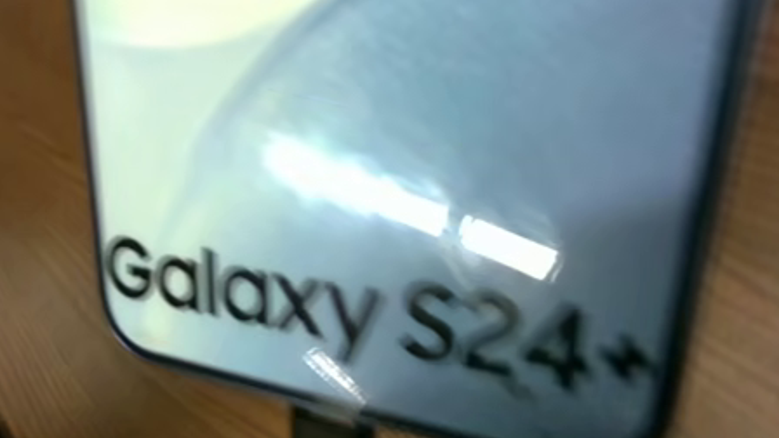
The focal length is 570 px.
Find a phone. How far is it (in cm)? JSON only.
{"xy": [407, 157], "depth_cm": 5.7}
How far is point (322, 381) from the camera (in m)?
0.066
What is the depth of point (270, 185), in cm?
6.4
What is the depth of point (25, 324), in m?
0.466
